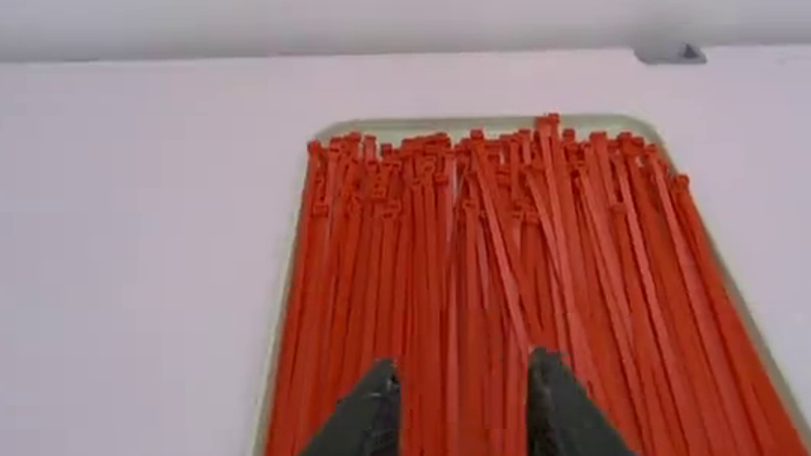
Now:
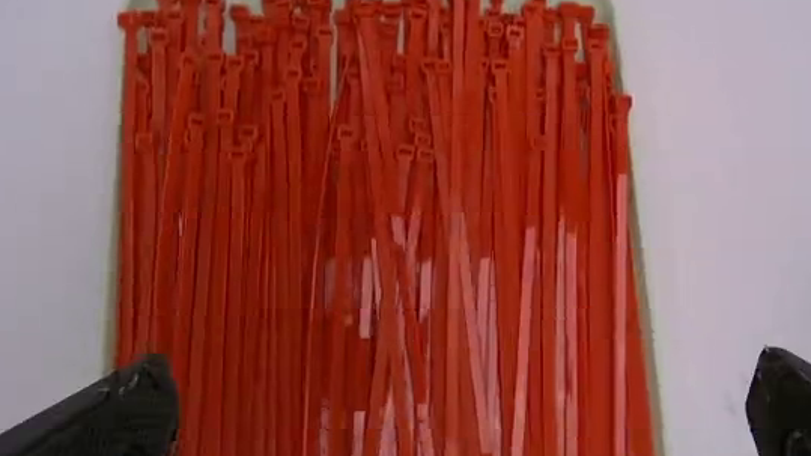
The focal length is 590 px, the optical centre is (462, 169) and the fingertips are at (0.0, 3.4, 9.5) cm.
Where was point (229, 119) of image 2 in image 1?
[381, 197]
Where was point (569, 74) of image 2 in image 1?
[634, 169]
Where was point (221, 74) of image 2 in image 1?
[375, 174]
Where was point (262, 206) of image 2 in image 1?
[406, 248]
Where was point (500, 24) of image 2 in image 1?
[575, 146]
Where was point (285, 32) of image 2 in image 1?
[420, 154]
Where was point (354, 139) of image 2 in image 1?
[476, 209]
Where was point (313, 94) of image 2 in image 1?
[443, 184]
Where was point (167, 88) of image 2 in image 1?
[336, 183]
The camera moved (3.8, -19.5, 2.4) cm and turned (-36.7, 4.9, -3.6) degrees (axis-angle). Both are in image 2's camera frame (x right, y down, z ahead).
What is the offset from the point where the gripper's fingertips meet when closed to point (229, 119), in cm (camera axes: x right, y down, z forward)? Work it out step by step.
Match in image 1: (381, 197)
Lens distortion: small
With the camera's turn undone = (381, 197) rotated by (36.7, -4.9, 3.6) degrees = (316, -241)
Shift in y = -241 − 119 = -360 px
Pixels from centre = -241 − 169 = -410 px
Depth = (focal length × move down − pixels from centre × move ahead) / shift = (590 × (-19.5) − (-410) × 2.4) / (-360) = (-11505 − (-984)) / (-360) = -10521 / (-360) = 29.2 cm
Right of the camera = (x − centre x) × depth / focal length = (229 − 462) × 29.2 / 590 = -11.5 cm
Down from the camera = (y − centre y) × depth / focal length = (119 − 169) × 29.2 / 590 = -2.5 cm
From the fingertips = (right, down, depth) − fingertips = (-11.5, -2.5, 29.2) − (0.0, 3.4, 9.5) = (-11.5, -5.9, 19.7) cm
Would closing now pinch that exact spot? no
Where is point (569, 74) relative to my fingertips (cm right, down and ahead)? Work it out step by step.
Match in image 1: (634, 169)
Lens distortion: small
With the camera's turn undone = (634, 169) rotated by (36.7, -4.9, 3.6) degrees = (626, -252)
Shift in y = -252 − 74 = -326 px
Pixels from centre = -252 − 169 = -421 px
Depth = (focal length × move down − pixels from centre × move ahead) / shift = (590 × (-19.5) − (-421) × 2.4) / (-326) = (-11505 − (-1010.4)) / (-326) = -10494.6 / (-326) = 32.2 cm
Right of the camera = (x − centre x) × depth / focal length = (569 − 462) × 32.2 / 590 = 5.8 cm
Down from the camera = (y − centre y) × depth / focal length = (74 − 169) × 32.2 / 590 = -5.2 cm
From the fingertips = (right, down, depth) − fingertips = (5.8, -5.2, 32.2) − (0.0, 3.4, 9.5) = (5.8, -8.6, 22.7) cm
Would closing now pinch that exact spot? no
